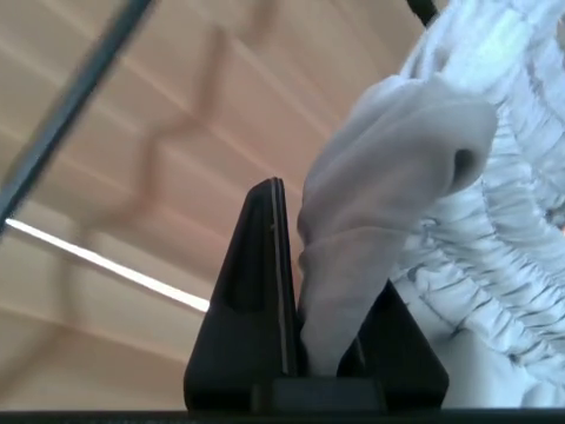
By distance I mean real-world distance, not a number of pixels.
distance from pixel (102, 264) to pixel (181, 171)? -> roughly 19.0 cm
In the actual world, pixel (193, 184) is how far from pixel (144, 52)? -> roughly 21.6 cm
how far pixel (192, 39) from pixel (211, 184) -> roughly 23.4 cm
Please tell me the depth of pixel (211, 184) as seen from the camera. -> roughly 66.8 cm
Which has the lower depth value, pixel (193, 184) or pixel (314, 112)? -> pixel (193, 184)
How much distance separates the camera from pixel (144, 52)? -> roughly 55.5 cm
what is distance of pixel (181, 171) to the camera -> roughly 63.0 cm
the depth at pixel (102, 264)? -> roughly 55.6 cm
